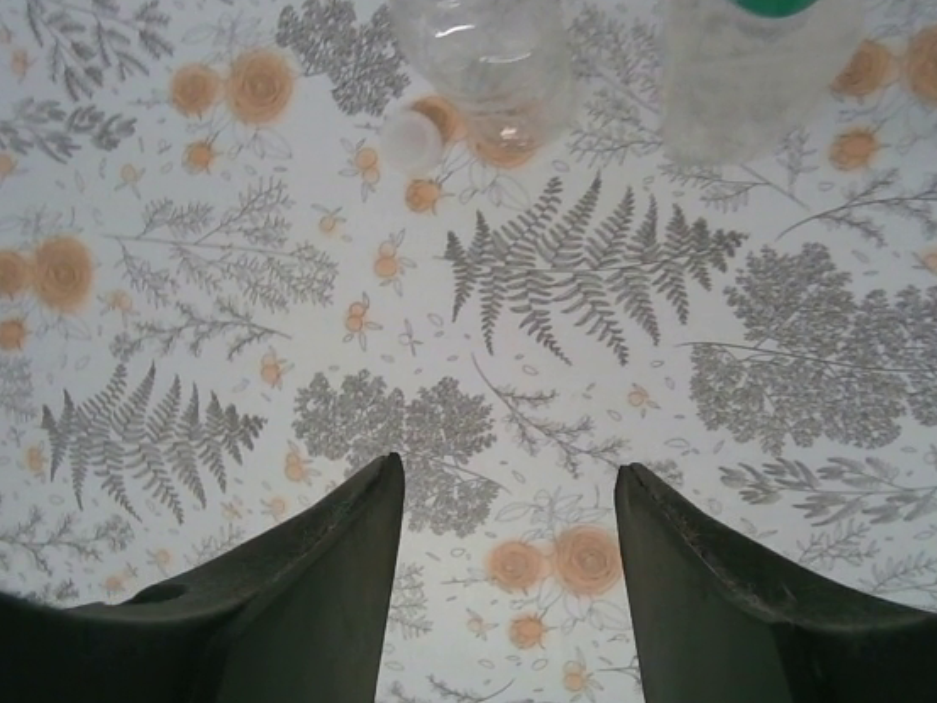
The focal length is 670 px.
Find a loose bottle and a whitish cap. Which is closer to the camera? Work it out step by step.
Loose bottle: at (480, 51), depth ≈ 24.4 cm
Whitish cap: at (414, 134), depth ≈ 36.1 cm
Compare the depths: 24.4 < 36.1
Answer: loose bottle
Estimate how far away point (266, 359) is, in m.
0.39
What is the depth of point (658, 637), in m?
0.10
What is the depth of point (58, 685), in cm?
4.2
